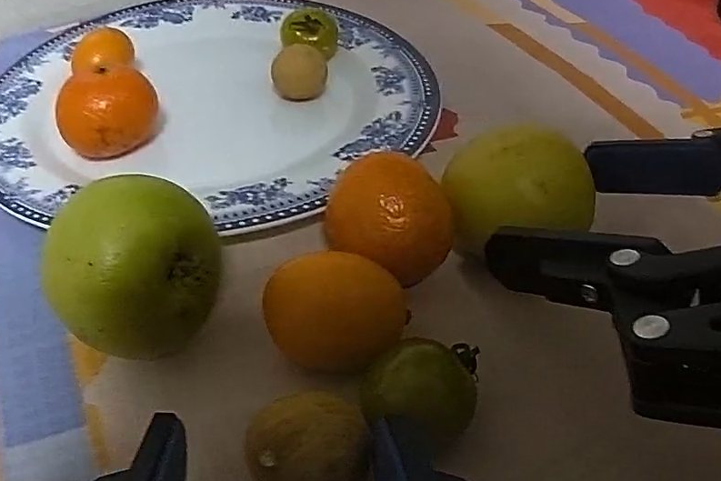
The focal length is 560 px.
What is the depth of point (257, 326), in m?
0.17
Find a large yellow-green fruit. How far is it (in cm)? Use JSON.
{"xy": [525, 175], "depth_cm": 15.1}
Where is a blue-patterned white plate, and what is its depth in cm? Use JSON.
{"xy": [263, 158], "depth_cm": 21.6}
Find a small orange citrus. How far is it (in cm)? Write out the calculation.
Position in the image: (388, 212)
Endpoints: (335, 183), (451, 244)
Span in the image = √((451 − 335)² + (244 − 183)²) = 131 px
True span ≈ 3.9 cm
Distance = focal length × true span / span in the image = 560 × 3.9 / 131 = 16.7 cm
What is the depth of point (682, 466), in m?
0.13
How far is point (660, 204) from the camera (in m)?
0.21
